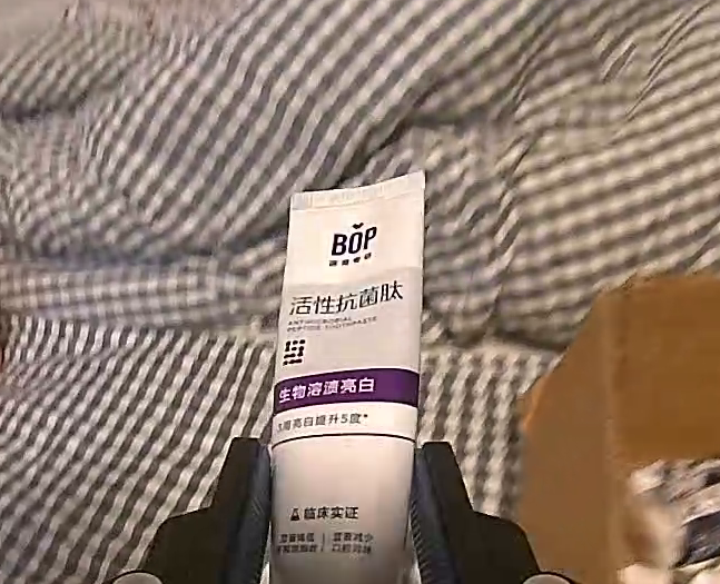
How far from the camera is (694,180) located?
47.2 cm

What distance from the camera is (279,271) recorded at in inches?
24.68

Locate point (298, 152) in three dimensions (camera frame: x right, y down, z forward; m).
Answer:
(-0.049, -0.112, 0.546)

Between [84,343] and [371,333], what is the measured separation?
580 millimetres

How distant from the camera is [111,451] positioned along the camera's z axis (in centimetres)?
51.8

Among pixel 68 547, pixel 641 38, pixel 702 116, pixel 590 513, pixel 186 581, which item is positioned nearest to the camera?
pixel 186 581

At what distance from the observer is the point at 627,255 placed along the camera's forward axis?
0.486 metres

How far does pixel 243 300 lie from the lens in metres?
0.632

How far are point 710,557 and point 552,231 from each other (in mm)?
258

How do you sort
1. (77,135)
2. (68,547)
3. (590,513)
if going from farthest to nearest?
(77,135)
(68,547)
(590,513)

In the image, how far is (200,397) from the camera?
0.566m

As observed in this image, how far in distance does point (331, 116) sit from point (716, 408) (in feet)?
1.167

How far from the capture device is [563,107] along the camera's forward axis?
519 mm

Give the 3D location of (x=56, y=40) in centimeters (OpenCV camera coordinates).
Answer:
(-35.0, -29.1, 70.4)

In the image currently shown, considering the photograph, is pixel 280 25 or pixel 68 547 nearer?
pixel 68 547

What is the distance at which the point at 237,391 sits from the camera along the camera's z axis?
1.869 feet

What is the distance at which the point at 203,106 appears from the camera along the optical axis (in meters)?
0.540

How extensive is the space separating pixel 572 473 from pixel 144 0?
107.2cm

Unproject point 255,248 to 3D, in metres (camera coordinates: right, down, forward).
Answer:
(-0.095, -0.039, 0.622)

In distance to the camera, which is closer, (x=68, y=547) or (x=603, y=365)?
(x=603, y=365)

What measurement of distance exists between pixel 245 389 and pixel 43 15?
0.954 m

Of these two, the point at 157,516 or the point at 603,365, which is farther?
the point at 157,516

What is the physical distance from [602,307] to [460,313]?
0.183 metres
